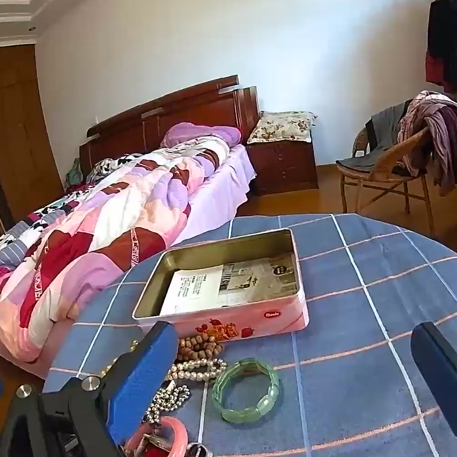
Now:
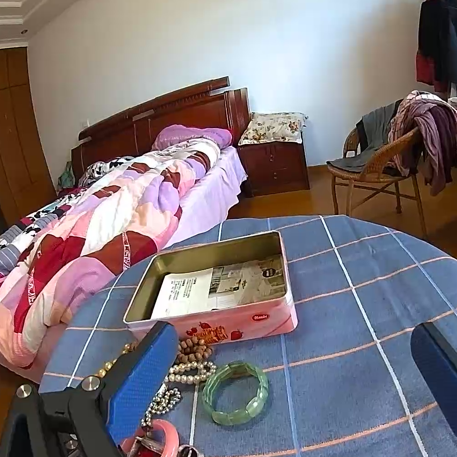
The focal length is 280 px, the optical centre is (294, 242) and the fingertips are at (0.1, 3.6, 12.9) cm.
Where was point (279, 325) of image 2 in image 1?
[291, 323]
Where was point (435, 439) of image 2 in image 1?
[447, 439]
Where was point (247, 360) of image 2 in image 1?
[258, 358]
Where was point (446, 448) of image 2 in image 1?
out of view
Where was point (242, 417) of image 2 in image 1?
[252, 415]
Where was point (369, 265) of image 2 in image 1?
[380, 263]
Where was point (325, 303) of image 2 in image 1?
[337, 301]
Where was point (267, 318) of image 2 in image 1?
[279, 316]
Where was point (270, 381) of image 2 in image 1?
[281, 379]
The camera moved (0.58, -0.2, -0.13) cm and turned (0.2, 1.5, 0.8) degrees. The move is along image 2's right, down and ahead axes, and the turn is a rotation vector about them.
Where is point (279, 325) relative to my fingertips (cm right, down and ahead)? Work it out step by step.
Match in image 1: (291, 323)
Lens distortion: small
Corrected for the turn = (291, 323) rotated by (-0.2, -1.5, -0.8) degrees = (285, 324)
Disparity in x = 285 - 279 = 6 px, too small to triangulate
Estimated depth: about 28.0 cm
Right of the camera: about -1.5 cm
Down from the camera: about 8.6 cm
Offset = (right, down, depth) - fingertips = (-1.5, 8.6, 28.0) - (0.1, 3.6, 12.9) = (-1.6, 5.0, 15.1) cm
Between the fingers? no
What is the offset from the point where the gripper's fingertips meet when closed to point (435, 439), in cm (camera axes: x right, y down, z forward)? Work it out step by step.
Match in image 1: (447, 439)
Lens distortion: too large to triangulate
Estimated depth: about 14.9 cm
Right of the camera: about 10.5 cm
Down from the camera: about 14.6 cm
Offset = (right, down, depth) - fingertips = (10.5, 14.6, 14.9) - (0.1, 3.6, 12.9) = (10.4, 11.0, 2.0) cm
Between the fingers? no
